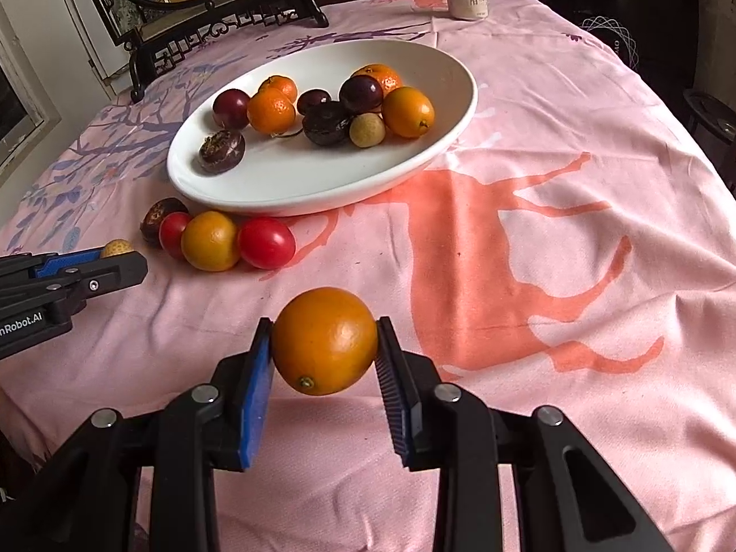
For the dark wrinkled passion fruit located at (220, 155) to be centred across the width of the image, it must move to the right.
Pushing the orange fruit located at (324, 334) to the dark wrinkled passion fruit located at (220, 155) moves it, in depth from the camera, farther
Pushing the white plate located at (280, 175) to the orange fruit located at (324, 334) moves it, in depth from the camera, closer
Along the image's vertical axis, the white plate located at (280, 175) is displaced from the orange fruit located at (324, 334) in this direction: up.
The answer for where the dark wrinkled passion fruit located at (220, 155) is vertically in the image relative to the orange fruit located at (324, 334) is up.
